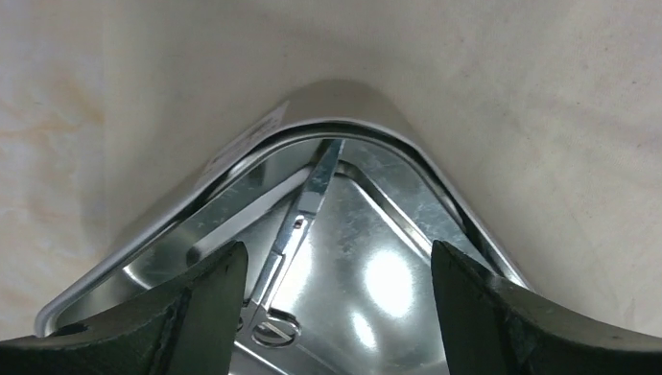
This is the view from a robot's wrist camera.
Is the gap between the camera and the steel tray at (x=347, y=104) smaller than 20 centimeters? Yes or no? yes
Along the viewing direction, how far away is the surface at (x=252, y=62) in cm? 13.1
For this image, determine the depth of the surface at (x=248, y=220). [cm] 16.7
